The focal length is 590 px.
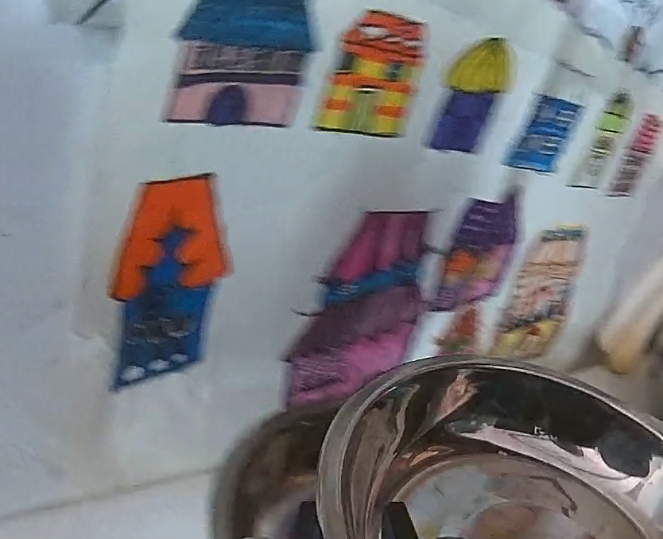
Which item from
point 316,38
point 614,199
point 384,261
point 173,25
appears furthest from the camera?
point 614,199

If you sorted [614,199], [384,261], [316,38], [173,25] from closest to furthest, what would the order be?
[173,25] < [316,38] < [384,261] < [614,199]

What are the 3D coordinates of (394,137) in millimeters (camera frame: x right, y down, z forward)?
(24, -52, 232)

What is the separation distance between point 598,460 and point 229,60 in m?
0.168

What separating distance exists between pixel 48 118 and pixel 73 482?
0.141 m

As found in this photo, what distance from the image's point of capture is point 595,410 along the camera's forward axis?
0.553ft

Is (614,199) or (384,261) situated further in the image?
(614,199)

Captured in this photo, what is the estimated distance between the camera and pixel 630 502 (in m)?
0.156

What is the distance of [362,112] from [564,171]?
15.2 cm

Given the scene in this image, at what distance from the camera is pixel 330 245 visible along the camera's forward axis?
239 mm

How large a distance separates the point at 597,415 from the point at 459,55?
0.149 metres

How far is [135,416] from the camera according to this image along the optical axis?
218 mm

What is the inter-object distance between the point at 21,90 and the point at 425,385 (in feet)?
0.470

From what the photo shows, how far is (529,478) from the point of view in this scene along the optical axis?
16.3 cm

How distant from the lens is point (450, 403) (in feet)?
0.565

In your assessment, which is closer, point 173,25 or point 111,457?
point 173,25

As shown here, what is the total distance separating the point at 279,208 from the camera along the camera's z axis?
21.6cm

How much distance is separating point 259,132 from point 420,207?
9.1 centimetres

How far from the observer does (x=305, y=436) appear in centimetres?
23.7

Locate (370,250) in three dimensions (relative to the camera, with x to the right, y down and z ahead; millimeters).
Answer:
(16, -8, 254)

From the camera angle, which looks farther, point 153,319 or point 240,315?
point 240,315

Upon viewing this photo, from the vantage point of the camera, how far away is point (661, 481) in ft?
0.502

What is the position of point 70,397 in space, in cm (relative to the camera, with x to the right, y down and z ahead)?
(-9.4, 4.3, 19.7)
